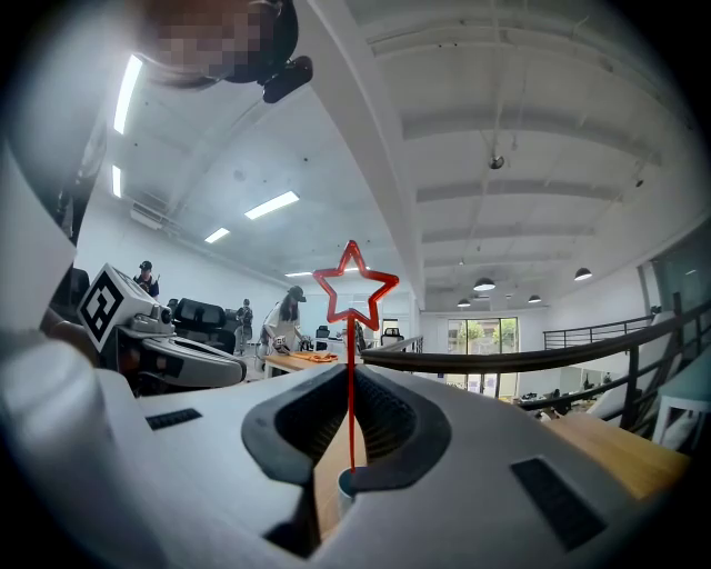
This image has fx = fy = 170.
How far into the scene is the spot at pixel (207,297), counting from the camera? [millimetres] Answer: I'd say 4837 millimetres.
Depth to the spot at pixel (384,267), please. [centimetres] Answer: It's about 690.3 centimetres away.
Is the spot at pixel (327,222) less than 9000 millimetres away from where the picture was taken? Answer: yes
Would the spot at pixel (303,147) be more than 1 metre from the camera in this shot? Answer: yes
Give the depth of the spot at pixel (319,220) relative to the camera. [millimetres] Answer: Depth: 4289 millimetres.
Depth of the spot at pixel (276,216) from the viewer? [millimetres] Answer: About 4094 millimetres from the camera.
